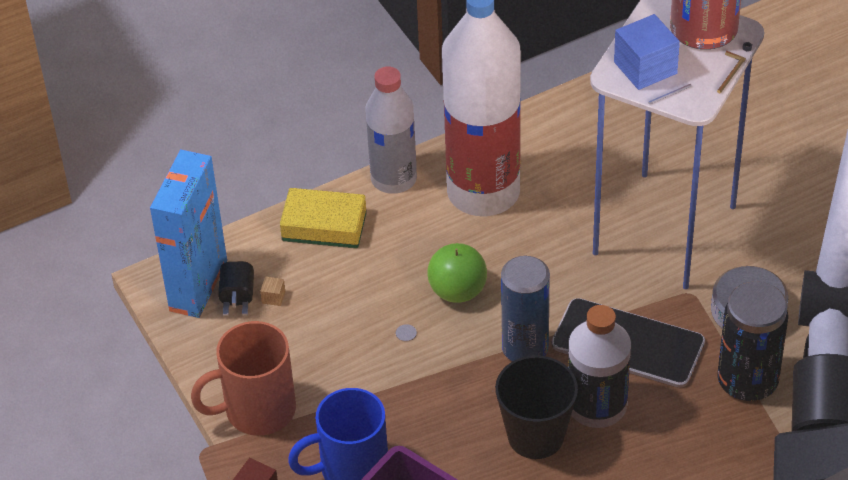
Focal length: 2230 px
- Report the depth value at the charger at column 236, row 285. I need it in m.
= 2.54
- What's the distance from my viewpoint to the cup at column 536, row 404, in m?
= 2.44
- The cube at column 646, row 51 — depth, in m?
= 2.33
